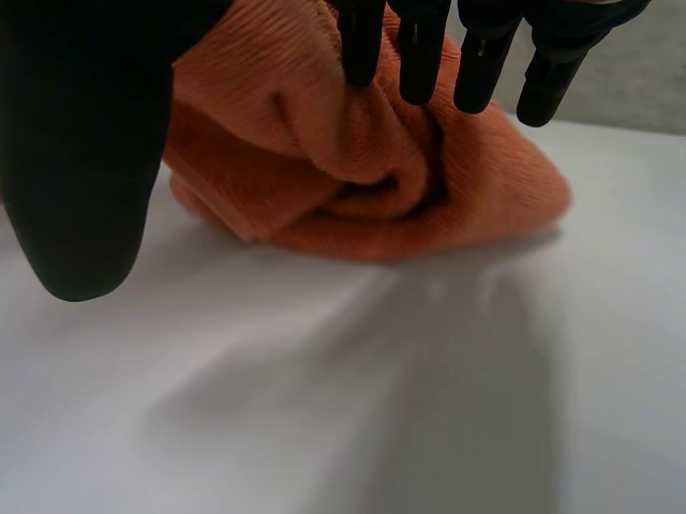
Question: What is the true 3D distance from pixel 543,278 to pixel 583,403? Tell me briefly.
Answer: It comes to 3.0 inches.

Question: Does pixel 621,130 or pixel 534,310 sit farther from the camera? Tell me briefly.
Answer: It would be pixel 621,130.

Question: How far into the scene is pixel 74,470, counting from the camera? Tell me briefly.
Answer: The camera is 5.6 inches from pixel 74,470.

